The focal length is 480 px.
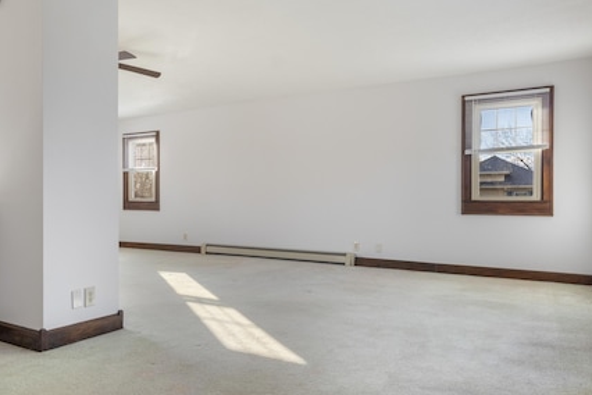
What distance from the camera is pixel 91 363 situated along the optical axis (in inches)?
106

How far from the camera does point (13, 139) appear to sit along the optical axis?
123 inches

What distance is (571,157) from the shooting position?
5844 mm

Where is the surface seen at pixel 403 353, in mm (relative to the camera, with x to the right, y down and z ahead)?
(662, 971, 2975)

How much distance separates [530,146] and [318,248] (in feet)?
10.3

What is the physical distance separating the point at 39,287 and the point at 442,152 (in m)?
5.17

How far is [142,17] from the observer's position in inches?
169

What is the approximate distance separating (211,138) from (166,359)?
19.7 ft

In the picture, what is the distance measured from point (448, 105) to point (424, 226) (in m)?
1.61

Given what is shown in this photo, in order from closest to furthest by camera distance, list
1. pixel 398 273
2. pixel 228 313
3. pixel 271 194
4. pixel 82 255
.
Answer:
1. pixel 82 255
2. pixel 228 313
3. pixel 398 273
4. pixel 271 194

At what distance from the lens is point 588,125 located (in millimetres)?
5776

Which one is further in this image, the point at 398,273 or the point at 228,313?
the point at 398,273

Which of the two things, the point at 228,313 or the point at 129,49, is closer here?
the point at 228,313

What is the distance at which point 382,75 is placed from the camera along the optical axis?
6453 mm

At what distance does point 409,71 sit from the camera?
6264mm

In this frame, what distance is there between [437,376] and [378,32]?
11.1 ft

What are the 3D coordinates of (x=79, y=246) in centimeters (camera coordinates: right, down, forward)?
(-148, 34, 319)

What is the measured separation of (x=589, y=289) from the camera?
5.37m

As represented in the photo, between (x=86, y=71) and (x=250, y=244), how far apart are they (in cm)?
504

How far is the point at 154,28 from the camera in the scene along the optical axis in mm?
4576

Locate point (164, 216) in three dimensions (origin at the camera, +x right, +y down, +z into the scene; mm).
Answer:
(-2478, 359, 8899)

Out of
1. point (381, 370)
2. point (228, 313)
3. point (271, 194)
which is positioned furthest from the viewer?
point (271, 194)
